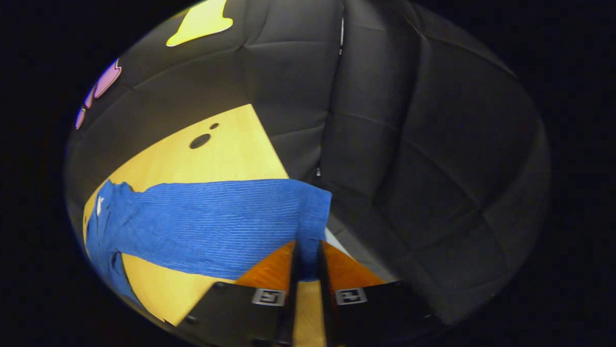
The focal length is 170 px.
Judging by eye, pixel 271,104 is 46 cm from the camera.
The estimated depth of pixel 426,263 from the camera is 42 cm.
Of pixel 188,217 and pixel 274,273, the more remote from the camera is pixel 188,217.
